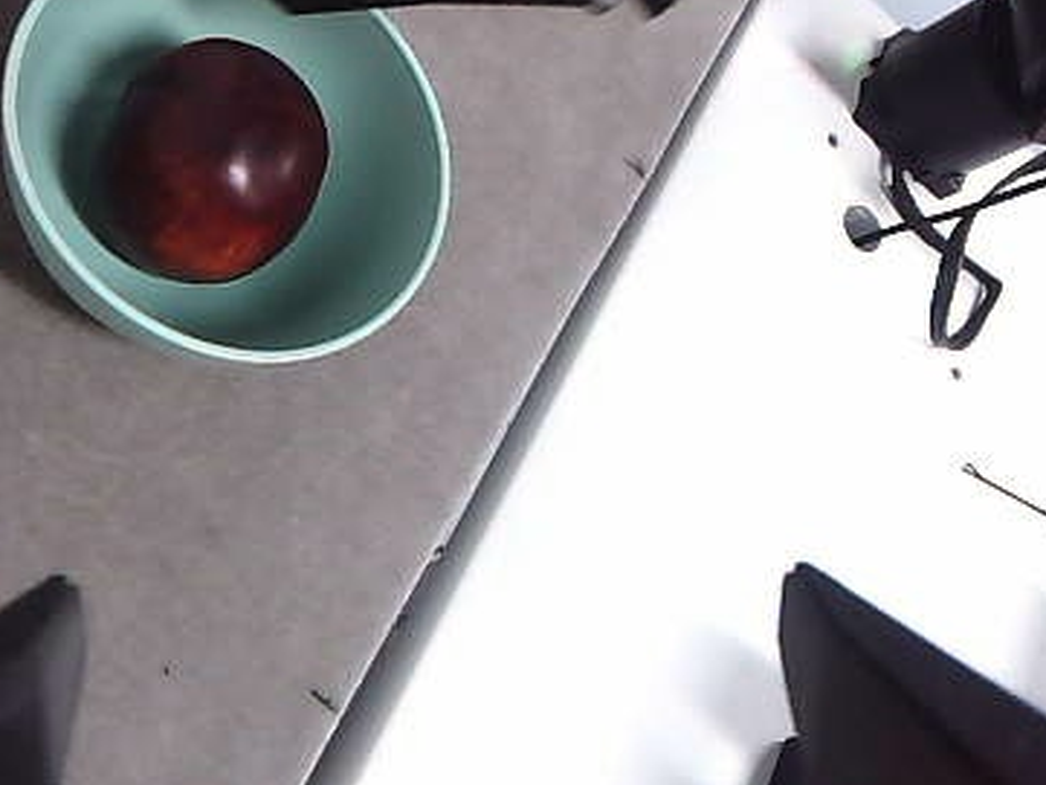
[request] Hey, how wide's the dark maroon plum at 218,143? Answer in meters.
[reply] Roughly 0.055 m.
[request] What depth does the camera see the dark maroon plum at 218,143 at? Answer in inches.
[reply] Roughly 13.2 in.
